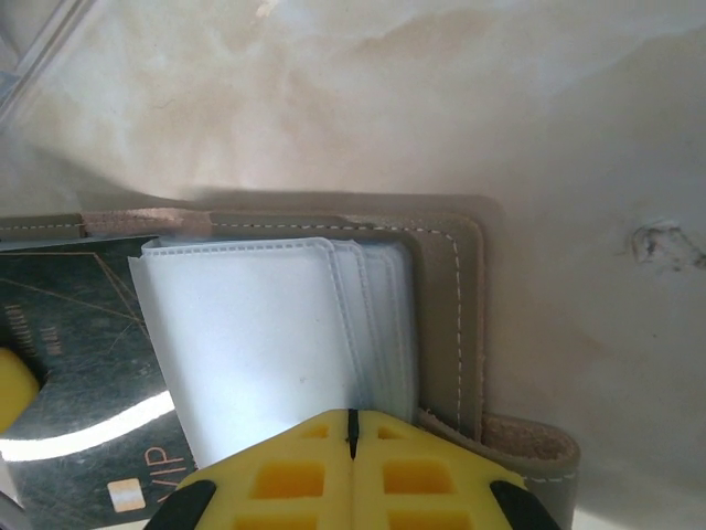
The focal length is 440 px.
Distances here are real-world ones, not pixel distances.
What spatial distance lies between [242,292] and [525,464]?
62 millimetres

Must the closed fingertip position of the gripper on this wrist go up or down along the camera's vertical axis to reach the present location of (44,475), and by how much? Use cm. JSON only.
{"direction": "down", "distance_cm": 2.1}

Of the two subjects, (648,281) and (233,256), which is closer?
(648,281)

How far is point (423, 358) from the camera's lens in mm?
85

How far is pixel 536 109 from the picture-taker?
65mm

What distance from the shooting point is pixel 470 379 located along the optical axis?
0.082 m

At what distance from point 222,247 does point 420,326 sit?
43mm

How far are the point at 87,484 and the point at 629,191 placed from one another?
5.72 inches

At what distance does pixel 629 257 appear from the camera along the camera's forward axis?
0.066 meters

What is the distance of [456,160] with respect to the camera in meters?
0.073

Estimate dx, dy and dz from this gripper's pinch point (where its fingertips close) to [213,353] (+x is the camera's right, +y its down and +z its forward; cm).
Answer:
(-3.2, -1.6, 0.5)

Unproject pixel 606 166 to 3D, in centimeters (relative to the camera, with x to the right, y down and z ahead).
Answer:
(3.7, -1.5, 6.3)

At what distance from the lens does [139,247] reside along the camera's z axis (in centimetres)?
9.8

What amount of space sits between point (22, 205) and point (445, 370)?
14.4 cm

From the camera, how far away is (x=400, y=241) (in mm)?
80

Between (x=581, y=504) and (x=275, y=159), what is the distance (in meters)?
0.091

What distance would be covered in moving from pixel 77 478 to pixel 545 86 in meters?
0.145

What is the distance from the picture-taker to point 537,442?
0.266 feet

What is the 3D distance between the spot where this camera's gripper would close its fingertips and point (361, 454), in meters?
0.023

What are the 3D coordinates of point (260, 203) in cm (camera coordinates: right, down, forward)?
(-2.0, -1.4, 9.5)

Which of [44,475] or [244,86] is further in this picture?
[44,475]

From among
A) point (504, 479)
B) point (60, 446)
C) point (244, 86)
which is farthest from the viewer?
point (60, 446)

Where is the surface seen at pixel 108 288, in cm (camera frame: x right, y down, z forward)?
(-5.7, 0.4, 10.1)

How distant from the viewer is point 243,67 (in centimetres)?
8.5

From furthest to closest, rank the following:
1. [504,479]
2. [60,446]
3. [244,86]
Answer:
[60,446] > [244,86] > [504,479]

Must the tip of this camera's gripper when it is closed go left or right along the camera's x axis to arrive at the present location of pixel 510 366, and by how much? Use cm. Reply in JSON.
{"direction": "right", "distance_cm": 2.9}

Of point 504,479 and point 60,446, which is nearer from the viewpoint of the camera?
point 504,479
